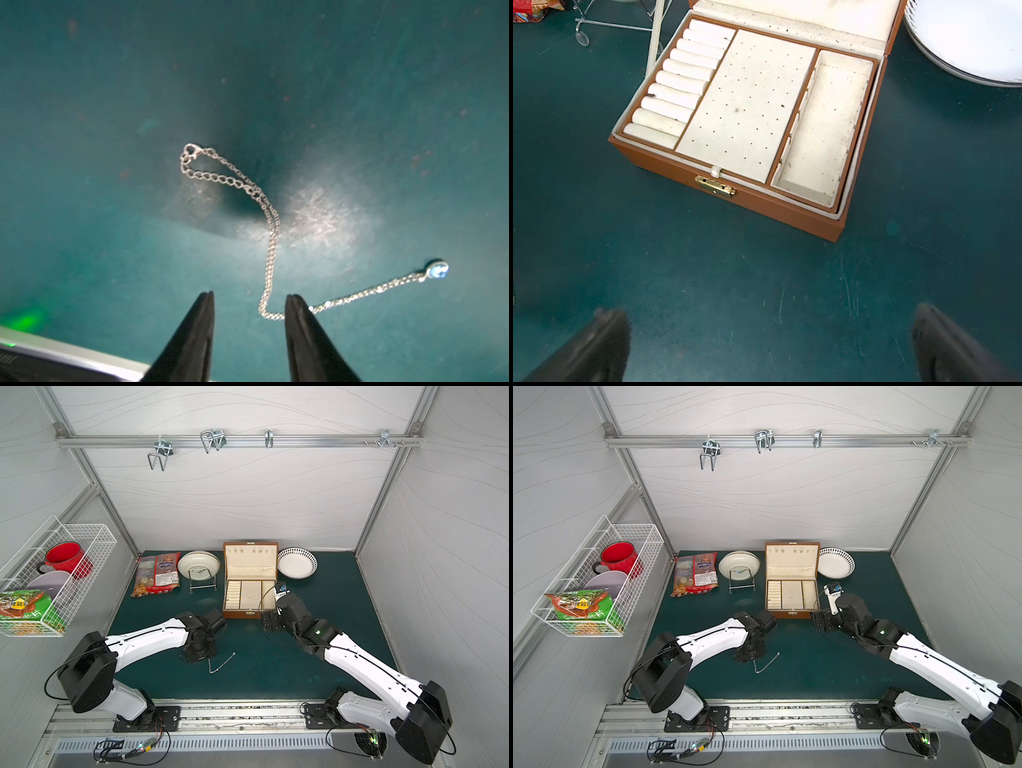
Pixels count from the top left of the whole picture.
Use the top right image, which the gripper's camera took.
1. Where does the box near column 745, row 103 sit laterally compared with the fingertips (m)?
0.021 left
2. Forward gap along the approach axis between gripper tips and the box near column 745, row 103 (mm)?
230
